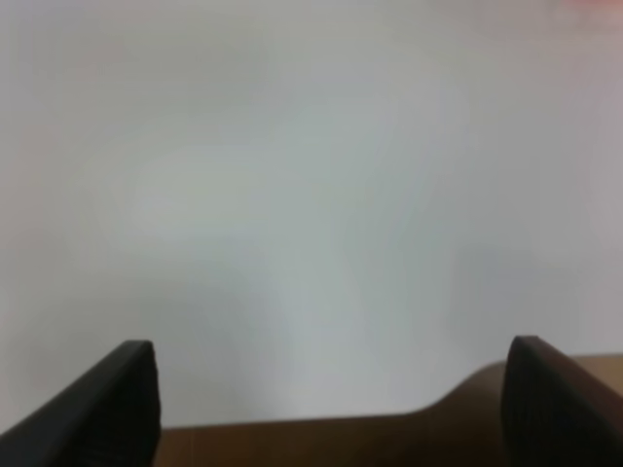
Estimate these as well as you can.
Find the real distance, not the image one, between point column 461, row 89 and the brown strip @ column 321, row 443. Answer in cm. 22.1 centimeters
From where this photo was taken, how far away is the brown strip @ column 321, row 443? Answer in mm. 312 millimeters
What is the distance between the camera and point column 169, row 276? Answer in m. 0.325 meters
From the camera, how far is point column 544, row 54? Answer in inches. 14.4 inches
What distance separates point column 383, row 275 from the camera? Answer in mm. 334 millimeters
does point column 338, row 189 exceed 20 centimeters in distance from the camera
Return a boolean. true
